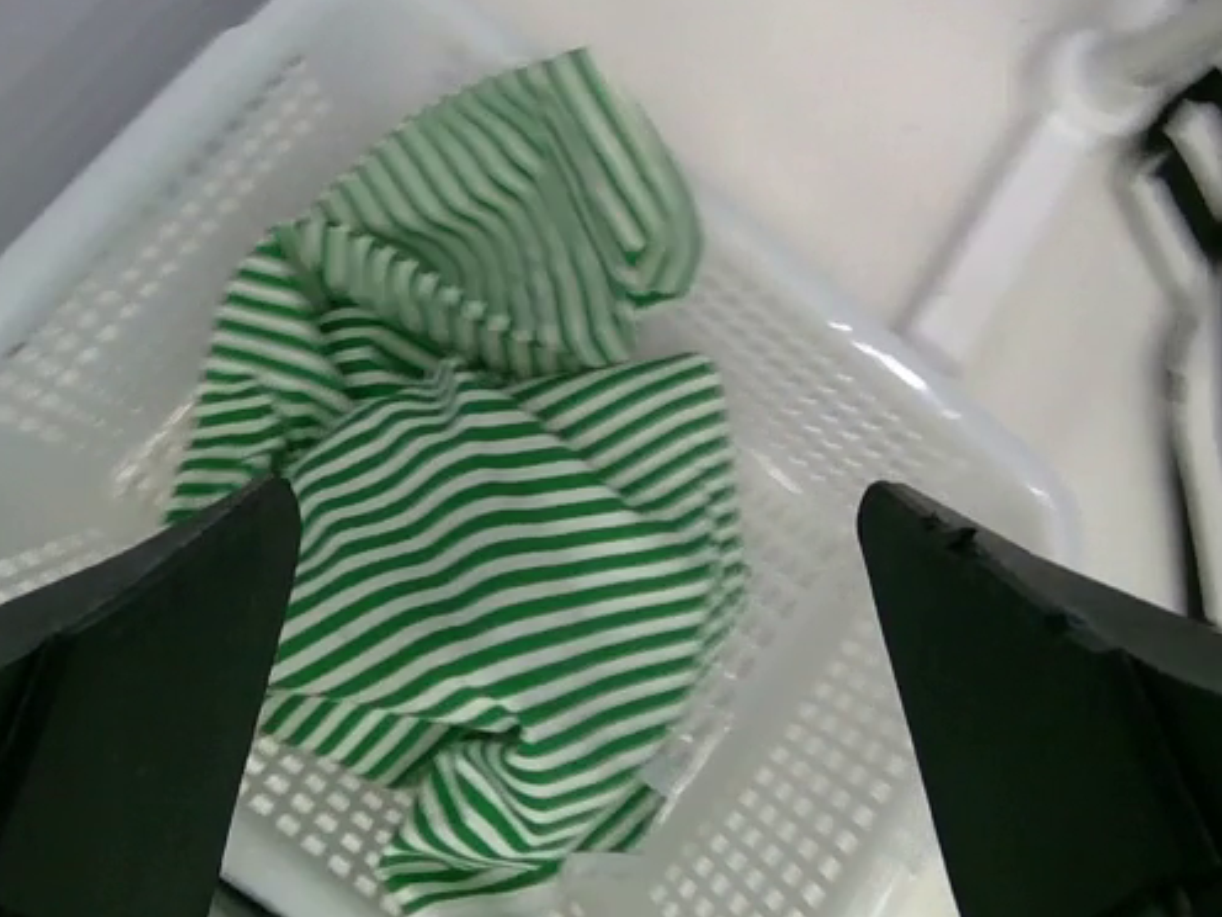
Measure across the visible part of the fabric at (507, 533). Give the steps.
Physical size ≈ 28.8 cm
Opposite edges: (350, 173), (640, 837)
Apparent size = √((640 - 350)² + (837 - 173)²) = 725 px
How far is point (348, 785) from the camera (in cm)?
30.4
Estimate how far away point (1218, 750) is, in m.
0.066
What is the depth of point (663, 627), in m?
0.328
